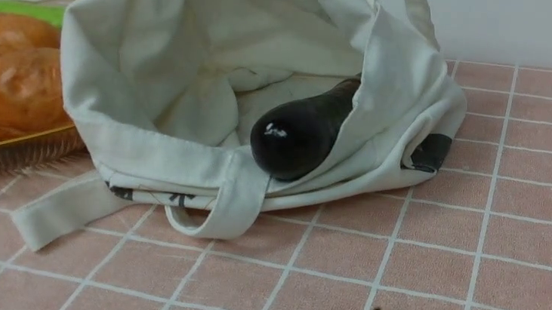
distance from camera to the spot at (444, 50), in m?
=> 0.599
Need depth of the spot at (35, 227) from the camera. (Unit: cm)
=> 39.1
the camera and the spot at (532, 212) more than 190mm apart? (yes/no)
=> yes
